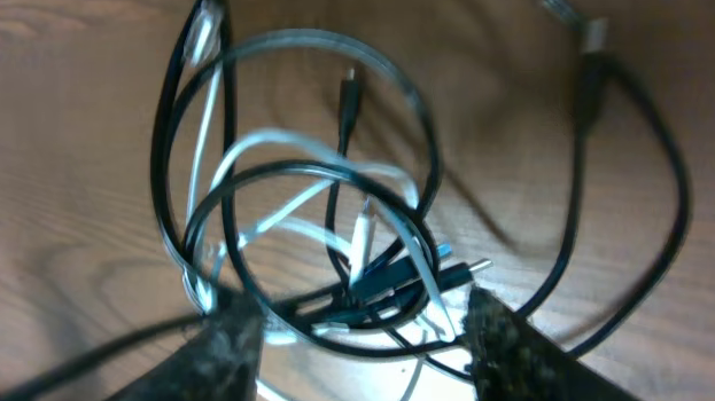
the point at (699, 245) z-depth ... 6 inches.
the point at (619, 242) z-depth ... 6 inches.
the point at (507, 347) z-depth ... 3 inches.
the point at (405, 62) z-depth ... 7 inches.
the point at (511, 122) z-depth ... 7 inches.
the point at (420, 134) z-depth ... 8 inches.
